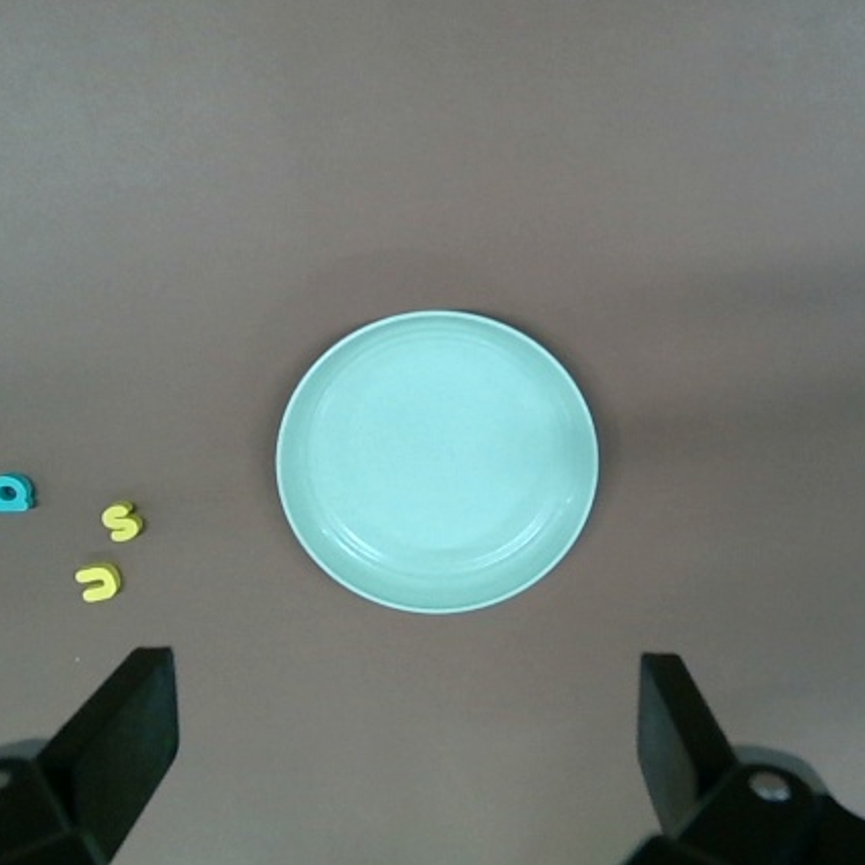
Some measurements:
Input: how far in front of the tool tip is the blue plate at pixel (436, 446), along the approach
Output: 34.0 centimeters along the approach axis.
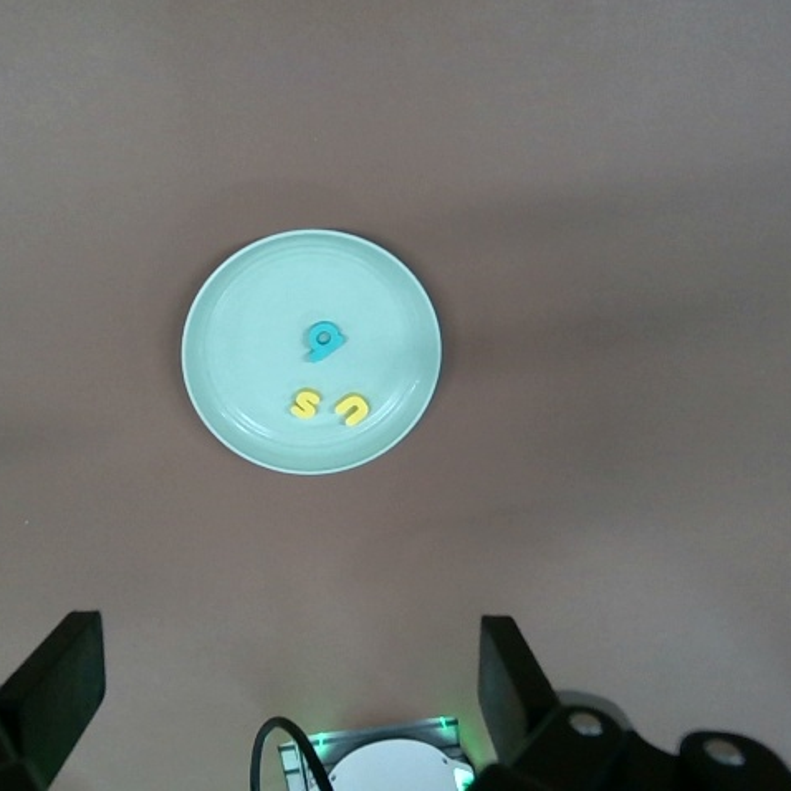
Input: how far in front of the tool tip is the blue plate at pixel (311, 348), along the approach
Output: 35.3 centimeters along the approach axis.
